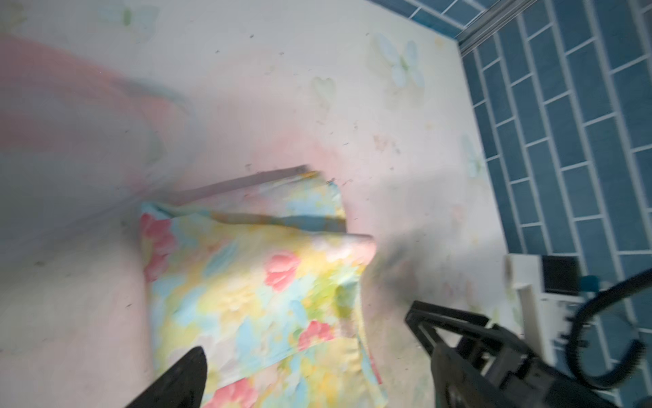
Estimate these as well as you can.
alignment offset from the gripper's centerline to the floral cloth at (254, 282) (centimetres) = 4.5 left, 2.6 down
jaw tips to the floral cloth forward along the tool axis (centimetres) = 7.1
